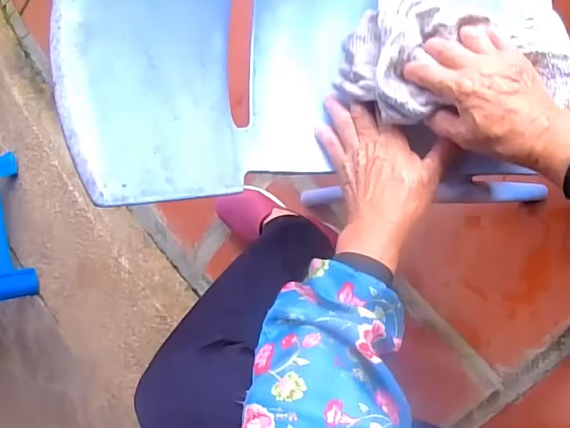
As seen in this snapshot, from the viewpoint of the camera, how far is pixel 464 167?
1.415 ft

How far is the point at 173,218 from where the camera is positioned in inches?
35.98

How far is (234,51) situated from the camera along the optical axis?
46.8 centimetres

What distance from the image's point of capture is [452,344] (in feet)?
2.33

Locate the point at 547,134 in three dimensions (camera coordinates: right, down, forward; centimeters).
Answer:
(18.7, -6.1, 32.4)

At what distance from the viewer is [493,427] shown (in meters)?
0.69

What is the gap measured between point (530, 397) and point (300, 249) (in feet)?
1.39

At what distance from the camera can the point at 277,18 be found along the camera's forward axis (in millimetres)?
497

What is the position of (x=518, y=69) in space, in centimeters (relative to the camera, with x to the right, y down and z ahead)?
(18.0, -11.9, 35.6)

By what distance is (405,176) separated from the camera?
42.6cm

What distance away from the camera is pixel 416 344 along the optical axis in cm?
72.7

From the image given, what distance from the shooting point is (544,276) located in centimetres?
64.9

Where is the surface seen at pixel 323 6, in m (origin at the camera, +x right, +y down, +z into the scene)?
(0.031, -0.218, 0.495)
